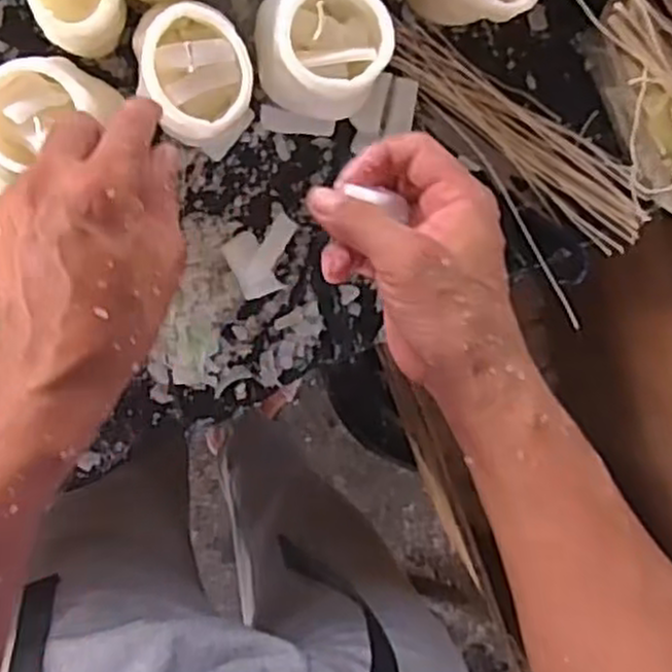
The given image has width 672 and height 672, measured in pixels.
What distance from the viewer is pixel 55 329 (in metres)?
0.305

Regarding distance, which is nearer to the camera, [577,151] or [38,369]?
[38,369]

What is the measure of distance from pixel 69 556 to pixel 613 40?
0.510 meters

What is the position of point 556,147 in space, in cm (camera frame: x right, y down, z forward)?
(14.9, -13.2, 53.8)

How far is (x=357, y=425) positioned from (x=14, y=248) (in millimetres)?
657

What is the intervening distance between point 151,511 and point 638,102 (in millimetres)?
481

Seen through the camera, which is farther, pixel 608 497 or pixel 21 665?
pixel 21 665

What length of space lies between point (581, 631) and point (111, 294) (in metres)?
0.260

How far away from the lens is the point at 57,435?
30.7 cm

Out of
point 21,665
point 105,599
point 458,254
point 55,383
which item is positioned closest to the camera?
point 55,383

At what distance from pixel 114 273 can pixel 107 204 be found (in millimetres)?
28

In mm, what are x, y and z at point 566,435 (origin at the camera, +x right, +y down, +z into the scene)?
(104, 43, 386)

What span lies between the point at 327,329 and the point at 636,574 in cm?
24.4

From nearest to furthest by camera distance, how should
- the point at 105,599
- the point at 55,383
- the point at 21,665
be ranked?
the point at 55,383, the point at 21,665, the point at 105,599

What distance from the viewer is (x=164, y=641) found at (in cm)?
51.2

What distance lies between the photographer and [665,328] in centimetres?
68.9

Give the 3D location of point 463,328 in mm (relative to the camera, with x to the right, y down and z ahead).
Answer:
(57, -6, 367)

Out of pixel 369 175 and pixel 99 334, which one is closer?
pixel 99 334

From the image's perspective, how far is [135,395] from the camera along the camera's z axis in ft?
1.766

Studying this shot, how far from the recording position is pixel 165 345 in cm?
51.8

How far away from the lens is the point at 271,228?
0.521 m

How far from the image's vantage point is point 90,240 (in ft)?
0.985

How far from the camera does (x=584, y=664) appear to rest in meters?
0.389
